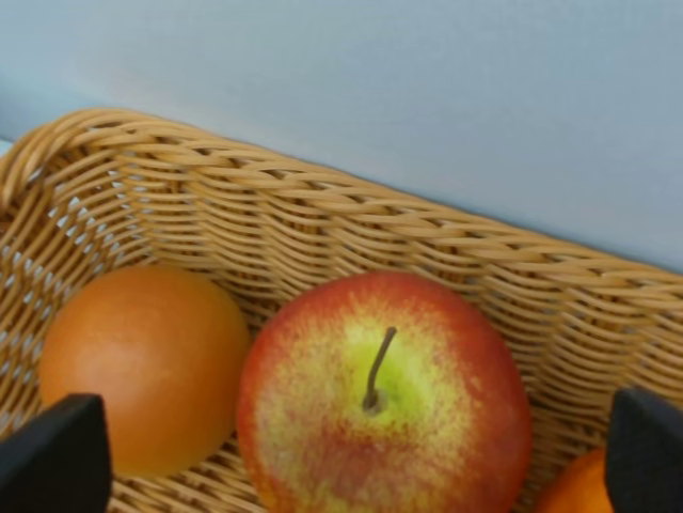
depth order the spot at (x=220, y=431) vs the spot at (x=664, y=72) - farther = the spot at (x=220, y=431)
the spot at (x=430, y=336)–the spot at (x=664, y=72) distance = 3 inches
lens-to-spot at (x=430, y=336) distance = 7 inches
true distance the spot at (x=220, y=431) to the spot at (x=251, y=258) = 2 inches
depth reading for the spot at (x=251, y=258) = 9 inches
